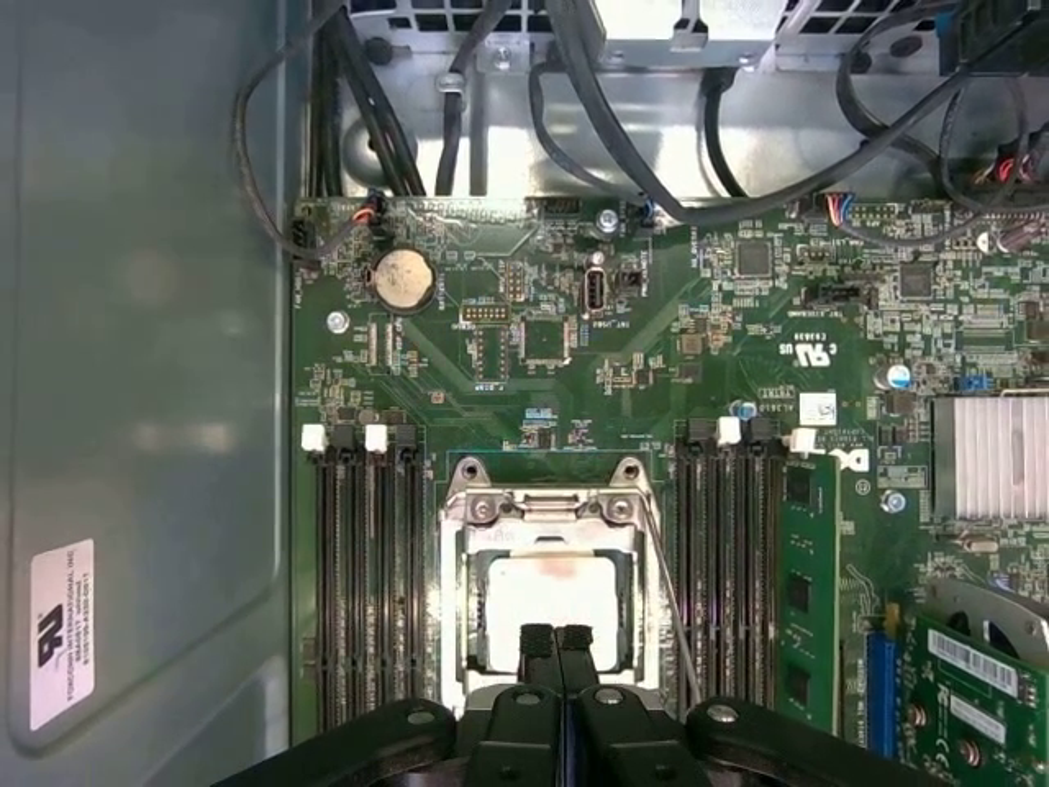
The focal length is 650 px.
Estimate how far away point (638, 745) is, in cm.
9.7
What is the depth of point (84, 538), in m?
0.122
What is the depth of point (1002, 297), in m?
0.229
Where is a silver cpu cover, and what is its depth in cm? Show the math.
Location: (559, 556)
Endpoints: (441, 583), (658, 583)
Size in the image = 658 - 441 = 217 px
True size ≈ 7.5 cm
Distance from the camera = focal length × true size / size in the image = 650 × 7.5 / 217 = 22.5 cm
